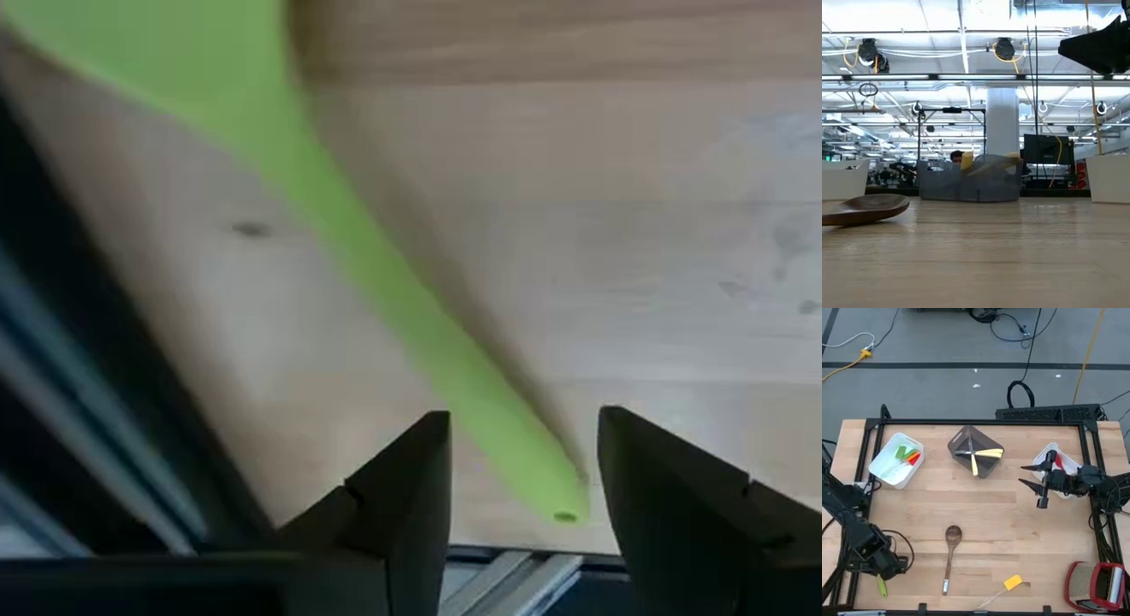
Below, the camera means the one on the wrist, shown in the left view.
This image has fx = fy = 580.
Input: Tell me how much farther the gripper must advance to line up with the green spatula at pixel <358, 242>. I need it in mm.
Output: 14 millimeters
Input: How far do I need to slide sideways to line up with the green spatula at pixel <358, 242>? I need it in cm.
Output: left 3.1 centimeters
